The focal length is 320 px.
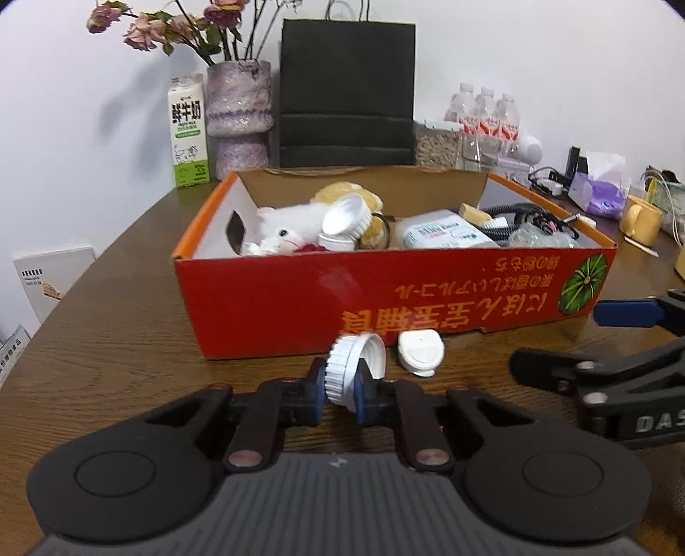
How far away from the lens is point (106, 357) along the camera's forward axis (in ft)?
0.596

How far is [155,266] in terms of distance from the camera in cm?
29.2

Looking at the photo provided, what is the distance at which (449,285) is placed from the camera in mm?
178

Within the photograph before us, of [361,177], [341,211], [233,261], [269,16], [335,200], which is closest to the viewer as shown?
[233,261]

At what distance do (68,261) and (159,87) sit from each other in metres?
0.583

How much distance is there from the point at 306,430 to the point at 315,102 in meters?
0.554

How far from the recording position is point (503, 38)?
20.97 inches

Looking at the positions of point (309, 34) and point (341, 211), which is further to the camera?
point (309, 34)

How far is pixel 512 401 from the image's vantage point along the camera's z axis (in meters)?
0.163

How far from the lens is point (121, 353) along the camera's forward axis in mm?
187

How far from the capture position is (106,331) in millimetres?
205

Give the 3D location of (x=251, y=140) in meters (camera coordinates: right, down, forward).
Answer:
(-0.169, -0.277, 0.546)

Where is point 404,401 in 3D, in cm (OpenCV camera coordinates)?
(1.9, 3.4, 8.8)

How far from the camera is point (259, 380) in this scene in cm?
17.9

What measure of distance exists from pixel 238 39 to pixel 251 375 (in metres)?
0.546

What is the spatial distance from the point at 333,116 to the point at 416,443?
588 millimetres

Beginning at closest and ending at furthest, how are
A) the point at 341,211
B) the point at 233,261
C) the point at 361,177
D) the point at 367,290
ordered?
the point at 233,261
the point at 367,290
the point at 341,211
the point at 361,177

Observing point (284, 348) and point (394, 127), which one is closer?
point (284, 348)

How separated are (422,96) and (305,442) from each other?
0.727 m

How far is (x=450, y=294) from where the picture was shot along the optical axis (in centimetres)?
18.1

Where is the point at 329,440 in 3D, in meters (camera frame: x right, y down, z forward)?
(-0.005, 0.077, 0.147)

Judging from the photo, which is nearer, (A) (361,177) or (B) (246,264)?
(B) (246,264)

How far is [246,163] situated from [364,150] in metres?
0.227
